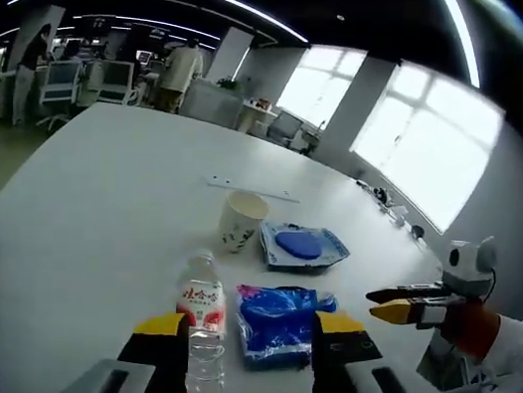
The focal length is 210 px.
Question: If you crop this photo from the top edge downward, is the paper cup the last of the two to be cut away, compared with the crinkled blue wrapper?
Answer: No.

Question: If you moved straight from the lens to each object at the same pace, which trip, to the paper cup or the bottle at (x=200, y=290), would be quicker?
Answer: The bottle.

Question: Would the bottle at (x=200, y=290) need a longer hook than the paper cup to pull it in to the camera?
Answer: No.

Question: With pixel rows counted downward from the top edge, which has the smaller row number, the crinkled blue wrapper or the paper cup?
Answer: The paper cup.

